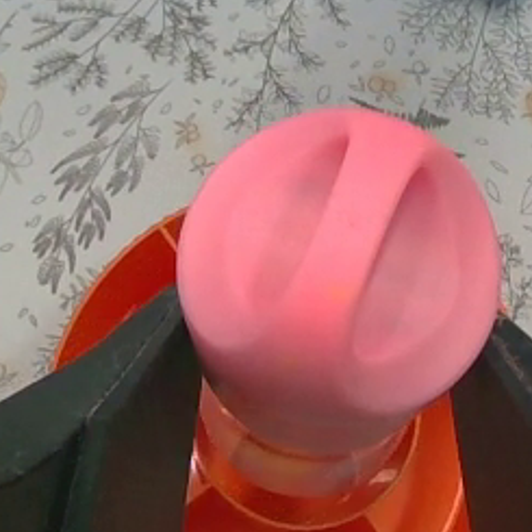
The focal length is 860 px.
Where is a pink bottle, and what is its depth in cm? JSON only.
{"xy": [337, 255], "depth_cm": 9.9}
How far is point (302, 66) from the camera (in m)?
0.413
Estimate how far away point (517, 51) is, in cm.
43.4
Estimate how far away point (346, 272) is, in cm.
9.9
